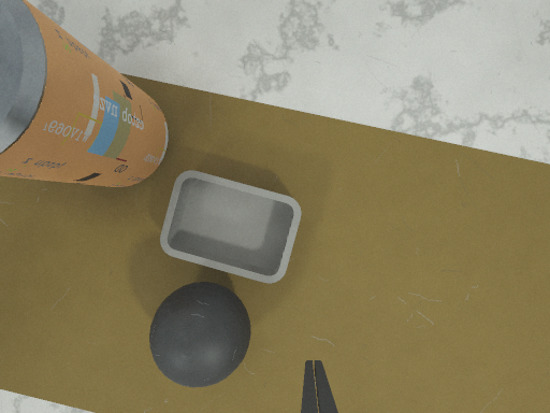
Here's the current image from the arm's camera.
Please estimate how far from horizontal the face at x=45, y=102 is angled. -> 89 degrees
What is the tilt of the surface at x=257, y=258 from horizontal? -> 0 degrees
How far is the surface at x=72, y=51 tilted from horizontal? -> 89 degrees
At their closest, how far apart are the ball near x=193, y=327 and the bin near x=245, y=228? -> 8 mm
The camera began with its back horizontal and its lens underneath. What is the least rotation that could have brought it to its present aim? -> 2 degrees
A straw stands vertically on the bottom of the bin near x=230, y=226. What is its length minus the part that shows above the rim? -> 19 mm
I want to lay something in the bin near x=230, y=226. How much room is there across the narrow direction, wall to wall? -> 44 mm
